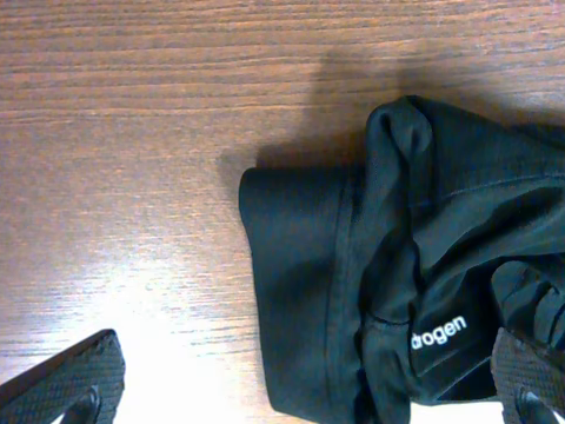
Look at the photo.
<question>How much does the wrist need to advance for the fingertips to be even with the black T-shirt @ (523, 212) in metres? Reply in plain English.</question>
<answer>The black T-shirt @ (523, 212) lies ahead of the gripper tips, along the gripper axis, by 0.103 m.</answer>
